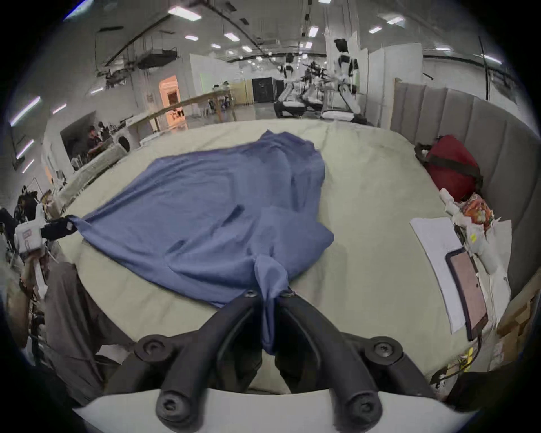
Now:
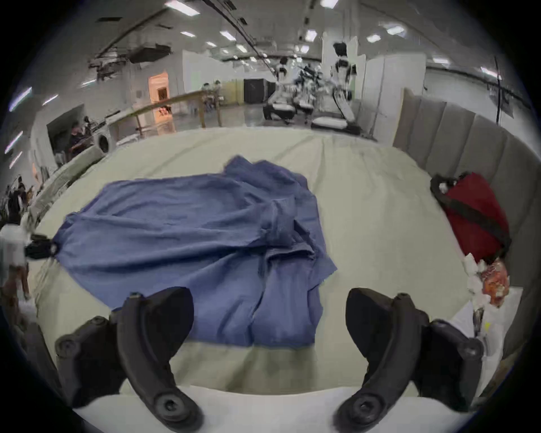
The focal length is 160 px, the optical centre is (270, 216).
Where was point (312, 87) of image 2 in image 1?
[319, 83]
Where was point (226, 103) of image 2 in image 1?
[237, 104]
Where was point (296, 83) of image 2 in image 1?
[303, 80]
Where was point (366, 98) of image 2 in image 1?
[371, 91]
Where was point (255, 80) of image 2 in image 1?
[263, 79]
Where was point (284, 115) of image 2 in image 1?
[294, 112]
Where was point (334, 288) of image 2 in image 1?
[333, 184]
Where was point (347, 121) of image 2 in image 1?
[354, 114]
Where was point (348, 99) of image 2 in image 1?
[353, 93]
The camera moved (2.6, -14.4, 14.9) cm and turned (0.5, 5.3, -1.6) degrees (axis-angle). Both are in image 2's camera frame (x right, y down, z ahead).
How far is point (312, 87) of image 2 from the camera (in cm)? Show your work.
Same point in image 1: (319, 83)
Lens distortion: too large to triangulate
Depth by eye ≈ 319.0 cm
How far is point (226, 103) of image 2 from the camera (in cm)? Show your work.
Same point in image 1: (237, 104)
Lens distortion: too large to triangulate
Depth by eye ≈ 616.5 cm
